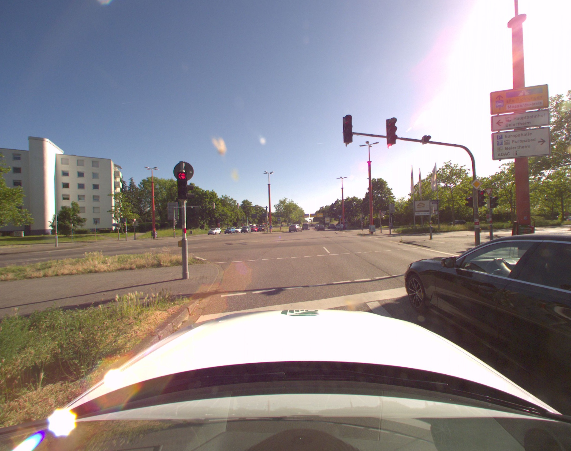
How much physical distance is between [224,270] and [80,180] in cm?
6809

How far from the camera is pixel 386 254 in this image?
36.3 feet

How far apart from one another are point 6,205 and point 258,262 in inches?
1931

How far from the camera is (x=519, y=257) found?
2.08 metres

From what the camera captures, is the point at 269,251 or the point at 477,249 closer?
the point at 477,249

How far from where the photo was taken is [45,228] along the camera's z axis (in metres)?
50.7

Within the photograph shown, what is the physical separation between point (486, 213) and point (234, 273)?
93307 millimetres

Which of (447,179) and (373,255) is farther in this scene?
(447,179)

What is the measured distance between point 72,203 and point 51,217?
4971 millimetres

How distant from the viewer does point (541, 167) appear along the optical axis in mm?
21842

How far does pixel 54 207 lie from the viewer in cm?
5380

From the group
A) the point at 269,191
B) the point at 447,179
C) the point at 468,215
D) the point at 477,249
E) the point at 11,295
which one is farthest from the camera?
the point at 468,215

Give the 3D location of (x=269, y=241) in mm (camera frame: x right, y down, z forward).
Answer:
(-1458, 1480, 21465)

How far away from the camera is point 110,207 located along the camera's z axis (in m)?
59.1

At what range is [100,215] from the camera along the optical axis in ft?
191

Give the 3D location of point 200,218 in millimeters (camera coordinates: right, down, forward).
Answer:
(-25158, -1898, 69231)

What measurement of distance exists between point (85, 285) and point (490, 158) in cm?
1557

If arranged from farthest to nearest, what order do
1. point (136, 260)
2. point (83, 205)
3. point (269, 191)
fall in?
point (83, 205)
point (269, 191)
point (136, 260)

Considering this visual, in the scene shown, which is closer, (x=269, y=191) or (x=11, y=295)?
(x=11, y=295)

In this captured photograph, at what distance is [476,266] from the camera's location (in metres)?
2.84

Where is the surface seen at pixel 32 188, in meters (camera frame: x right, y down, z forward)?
(-52.24, -7.52, 49.83)

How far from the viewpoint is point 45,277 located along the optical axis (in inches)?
323

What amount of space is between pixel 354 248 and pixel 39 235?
6645cm
